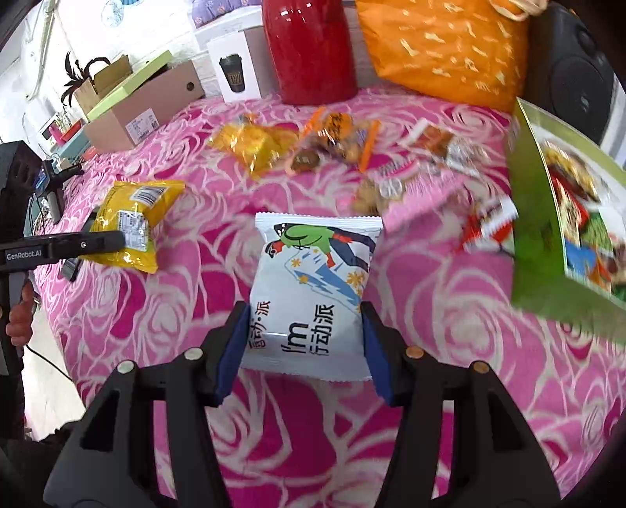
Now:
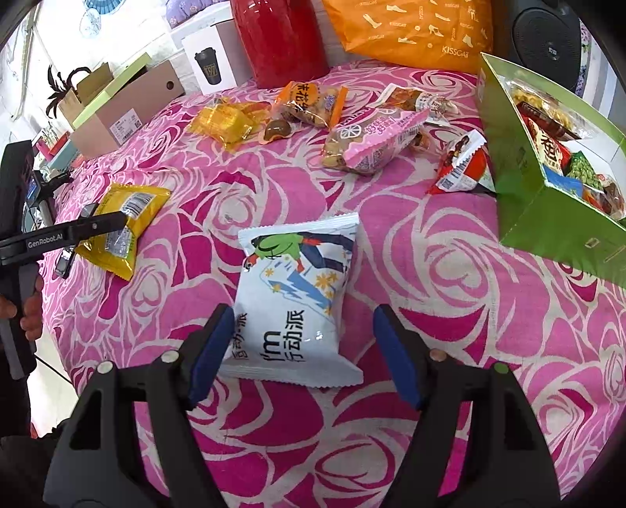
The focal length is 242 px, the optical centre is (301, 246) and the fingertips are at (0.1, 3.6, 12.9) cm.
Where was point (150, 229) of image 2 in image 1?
[167, 250]
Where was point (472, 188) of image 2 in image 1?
[495, 251]
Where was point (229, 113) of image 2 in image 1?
[256, 137]
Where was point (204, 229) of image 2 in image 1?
[227, 266]
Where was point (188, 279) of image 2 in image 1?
[209, 316]
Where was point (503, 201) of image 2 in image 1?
[520, 264]
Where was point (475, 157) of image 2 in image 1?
[503, 225]
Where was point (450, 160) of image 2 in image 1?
[479, 222]
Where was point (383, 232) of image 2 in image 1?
[407, 290]
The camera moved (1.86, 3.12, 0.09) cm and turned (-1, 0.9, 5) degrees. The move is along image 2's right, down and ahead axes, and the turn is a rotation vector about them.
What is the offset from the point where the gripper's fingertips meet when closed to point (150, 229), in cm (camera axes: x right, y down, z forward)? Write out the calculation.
Same point in image 1: (167, 250)
Lens distortion: too large to triangulate
Estimated depth ≈ 21.0 cm
Right of the camera ≈ -15.4 cm
Down from the camera ≈ -1.6 cm
Offset = (right, down, depth) - fingertips = (-15.4, -1.6, 21.0) - (0.1, 3.6, 12.9) = (-15.5, -5.2, 8.1) cm
Between the fingers? no
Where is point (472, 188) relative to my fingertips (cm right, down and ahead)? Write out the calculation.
Same point in image 1: (495, 251)
Lens distortion: too large to triangulate
Estimated depth ≈ 14.5 cm
Right of the camera ≈ 12.9 cm
Down from the camera ≈ -4.4 cm
Offset = (right, down, depth) - fingertips = (12.9, -4.4, 14.5) - (0.1, 3.6, 12.9) = (12.8, -8.0, 1.6) cm
Between the fingers? no
